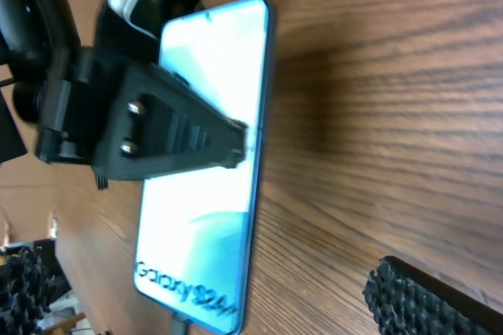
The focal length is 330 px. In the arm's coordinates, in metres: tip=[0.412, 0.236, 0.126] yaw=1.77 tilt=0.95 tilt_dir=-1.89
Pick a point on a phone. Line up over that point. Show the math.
Phone: at (198, 202)
Spot straight below the gripper: (404, 214)
Gap right in the image ≈ -0.051 m
Gap up in the image ≈ 0.009 m
Image right, in the arm's axes = (cos(yaw), sin(yaw)) = (cos(1.77), sin(1.77)) = (-0.198, 0.980)
Image up, in the arm's axes = (-sin(yaw), cos(yaw)) = (-0.980, -0.198)
Move = gap right * image right + gap up * image up = -0.051 * (-0.198, 0.980) + 0.009 * (-0.980, -0.198) = (0.001, -0.052) m
Goal = tip + move = (0.412, 0.236) + (0.001, -0.052) = (0.413, 0.184) m
Distance to move = sqrt(0.001^2 + (-0.052)^2) = 0.052 m
Lined up before moving (within 0.02 m)? 0.052 >= 0.02, so no
